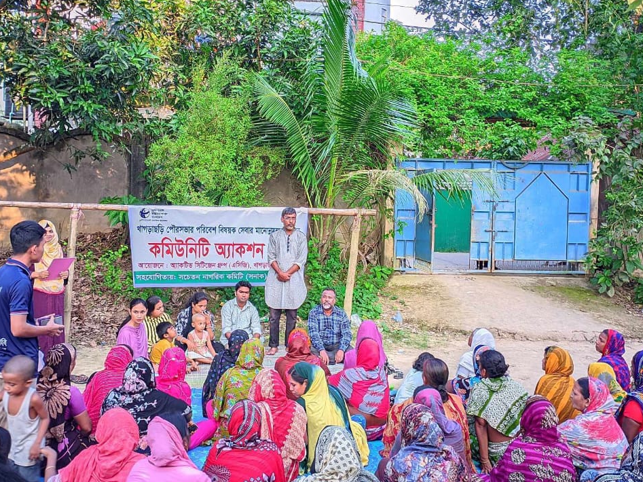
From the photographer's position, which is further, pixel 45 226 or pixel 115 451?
pixel 45 226

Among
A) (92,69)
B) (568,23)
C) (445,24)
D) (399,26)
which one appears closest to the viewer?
(92,69)

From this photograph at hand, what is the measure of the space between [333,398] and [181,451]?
1754 mm

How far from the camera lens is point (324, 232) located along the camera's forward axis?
32.9ft

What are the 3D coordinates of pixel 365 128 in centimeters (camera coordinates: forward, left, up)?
(932, -67, 171)

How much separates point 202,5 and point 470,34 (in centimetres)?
936

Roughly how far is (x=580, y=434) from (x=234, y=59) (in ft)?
27.1

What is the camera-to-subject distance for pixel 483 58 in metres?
12.9

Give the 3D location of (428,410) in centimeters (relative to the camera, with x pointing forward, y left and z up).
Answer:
(354, -61, -96)

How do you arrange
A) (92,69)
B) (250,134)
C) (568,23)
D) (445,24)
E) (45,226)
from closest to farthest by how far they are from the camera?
(45,226) → (92,69) → (250,134) → (568,23) → (445,24)

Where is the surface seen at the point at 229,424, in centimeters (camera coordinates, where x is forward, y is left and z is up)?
(358, 53, -106)

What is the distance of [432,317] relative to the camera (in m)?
9.65

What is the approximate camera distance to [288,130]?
9.55m

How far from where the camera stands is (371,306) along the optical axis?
31.9ft

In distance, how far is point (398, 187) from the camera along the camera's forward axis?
29.3ft

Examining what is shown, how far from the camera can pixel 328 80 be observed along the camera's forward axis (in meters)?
9.06

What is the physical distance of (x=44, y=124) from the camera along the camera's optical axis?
9.28m

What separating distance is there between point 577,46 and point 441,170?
585 cm

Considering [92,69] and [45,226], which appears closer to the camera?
[45,226]

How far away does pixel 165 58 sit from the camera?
10.1 m

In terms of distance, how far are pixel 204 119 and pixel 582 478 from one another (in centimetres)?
704

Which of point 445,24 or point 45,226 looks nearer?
point 45,226

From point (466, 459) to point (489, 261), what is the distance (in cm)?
781
